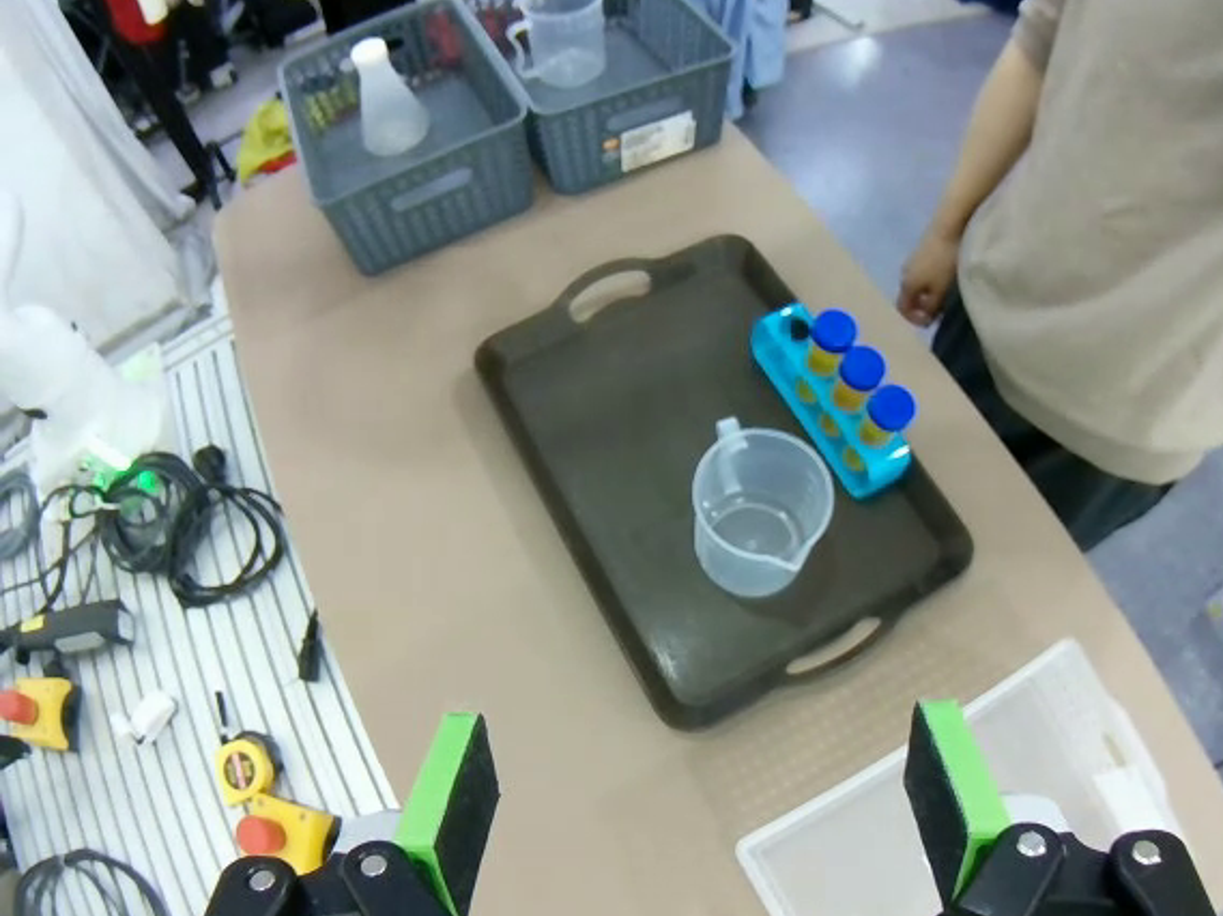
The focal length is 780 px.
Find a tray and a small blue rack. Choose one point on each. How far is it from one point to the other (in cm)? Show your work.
Tray: pixel (613, 396), depth ≈ 68.3 cm
Small blue rack: pixel (781, 353), depth ≈ 64.2 cm
Gap in the image plane ≈ 14.7 cm
Depth gap = 68.3 - 64.2 = 4.1 cm
Distance = √(gap in the image plane² + depth gap²) = √(14.7² + 4.1²) = 15.3 cm
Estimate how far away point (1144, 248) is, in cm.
52.7
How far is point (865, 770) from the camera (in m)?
0.541
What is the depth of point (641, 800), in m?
0.555
